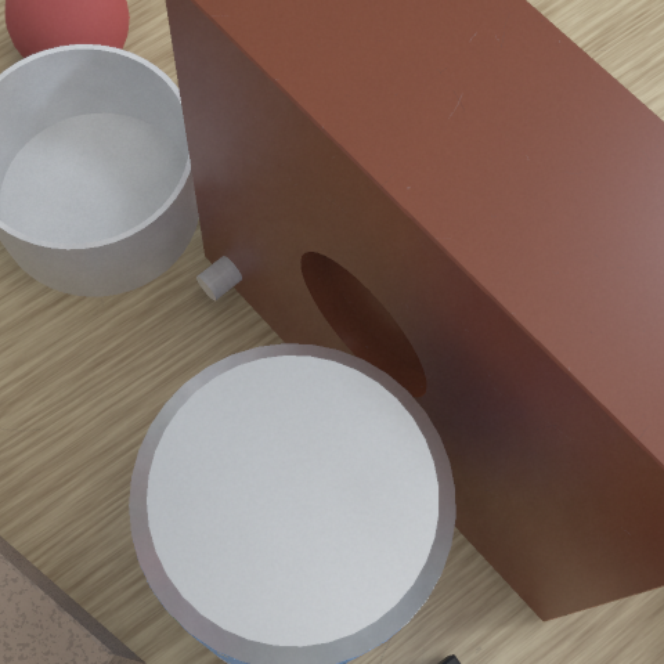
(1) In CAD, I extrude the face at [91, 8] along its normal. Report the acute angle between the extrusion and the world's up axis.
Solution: 43°
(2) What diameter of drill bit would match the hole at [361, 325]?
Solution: 4.8 centimeters
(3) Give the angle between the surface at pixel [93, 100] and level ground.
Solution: 88°
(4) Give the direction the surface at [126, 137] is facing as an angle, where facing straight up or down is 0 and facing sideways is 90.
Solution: 0°
